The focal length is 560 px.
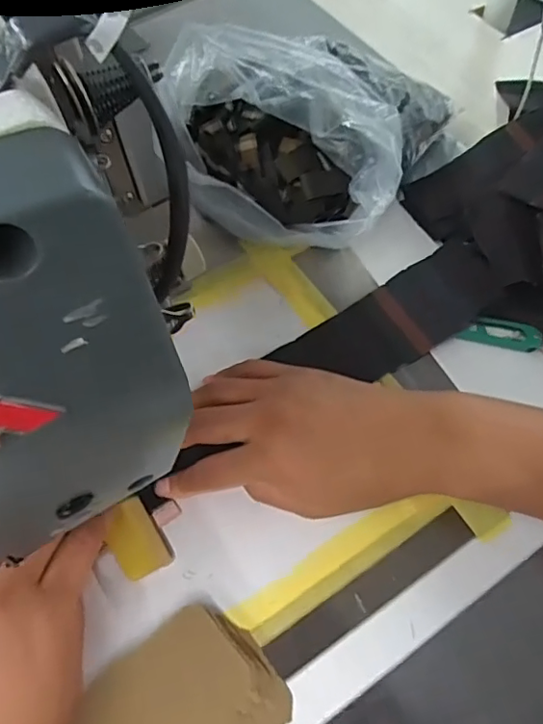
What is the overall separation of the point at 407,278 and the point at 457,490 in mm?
166

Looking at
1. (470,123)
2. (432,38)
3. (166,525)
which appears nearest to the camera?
(166,525)

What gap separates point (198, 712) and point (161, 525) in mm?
98

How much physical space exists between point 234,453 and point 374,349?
0.131 meters

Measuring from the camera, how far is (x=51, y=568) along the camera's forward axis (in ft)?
0.883

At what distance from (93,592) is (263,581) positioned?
94 millimetres

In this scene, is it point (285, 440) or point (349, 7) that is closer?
point (285, 440)

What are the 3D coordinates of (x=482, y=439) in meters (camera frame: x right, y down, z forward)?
(0.105, 0.038, 0.277)

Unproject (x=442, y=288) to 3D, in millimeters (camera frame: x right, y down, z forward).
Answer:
(120, -52, 391)

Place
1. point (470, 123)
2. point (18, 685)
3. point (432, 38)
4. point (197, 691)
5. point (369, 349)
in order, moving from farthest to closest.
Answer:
point (432, 38)
point (470, 123)
point (369, 349)
point (197, 691)
point (18, 685)

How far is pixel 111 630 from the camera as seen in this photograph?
301 mm

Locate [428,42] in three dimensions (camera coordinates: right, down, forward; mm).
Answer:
(163, -331, 580)

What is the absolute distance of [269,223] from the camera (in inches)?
15.47

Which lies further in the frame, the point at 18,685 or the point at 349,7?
the point at 349,7

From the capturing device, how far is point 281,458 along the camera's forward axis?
0.957ft

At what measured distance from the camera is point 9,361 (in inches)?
5.07

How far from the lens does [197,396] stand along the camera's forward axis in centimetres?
32.6

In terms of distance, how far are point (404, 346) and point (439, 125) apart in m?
0.198

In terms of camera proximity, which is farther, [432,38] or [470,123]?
[432,38]

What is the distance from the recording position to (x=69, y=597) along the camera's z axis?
270mm

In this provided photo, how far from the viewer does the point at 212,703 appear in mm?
275

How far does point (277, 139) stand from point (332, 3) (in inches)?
12.34

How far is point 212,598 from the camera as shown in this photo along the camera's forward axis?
12.17 inches
